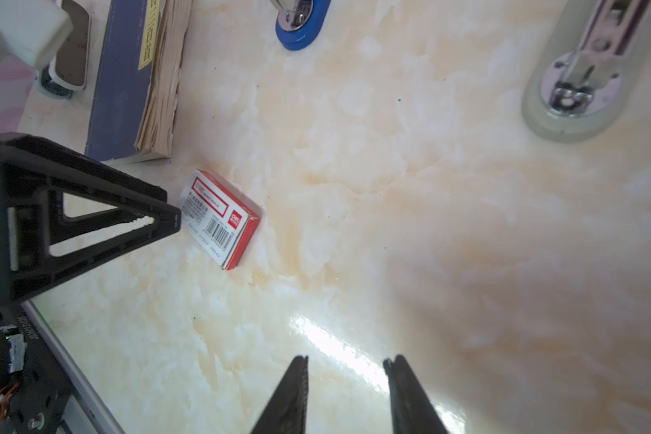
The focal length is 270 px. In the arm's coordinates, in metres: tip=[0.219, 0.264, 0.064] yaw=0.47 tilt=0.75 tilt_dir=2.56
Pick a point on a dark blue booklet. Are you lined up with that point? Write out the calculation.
Dark blue booklet: at (129, 65)
Going straight down, the gripper lands at: (387, 334)
Gap right in the picture ≈ -0.245 m
Gap up in the picture ≈ 0.213 m
Picture right, in the arm's axes = (cos(yaw), sin(yaw)) = (cos(0.47), sin(0.47)) = (0.892, 0.453)
Picture up, in the arm's axes = (-sin(yaw), cos(yaw)) = (-0.453, 0.892)
Move = gap right · picture right + gap up · picture up = -0.245 · (0.892, 0.453) + 0.213 · (-0.453, 0.892) = (-0.315, 0.079) m
Target = tip + move = (0.219, 0.264) + (-0.315, 0.079) = (-0.096, 0.343) m
Length of the move = √((-0.315)² + 0.079²) = 0.325 m
Lined up (within 0.02 m)? 0.325 ≥ 0.02, so no
